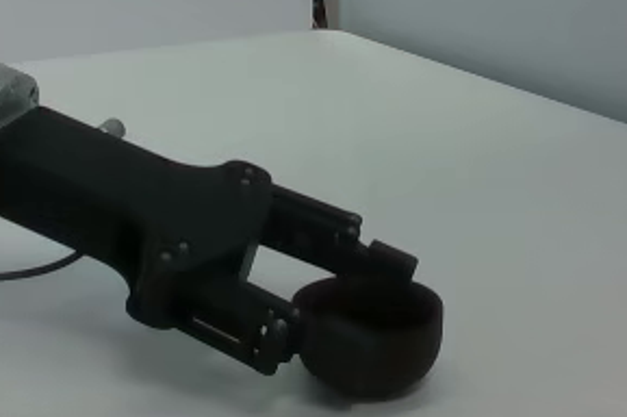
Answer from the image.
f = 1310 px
Question: I'm about to grab the teacup. How wide is it?
Answer: Around 5 cm across.

Question: From where this photo was taken, how far away is the teacup?
Answer: Depth: 42 cm.

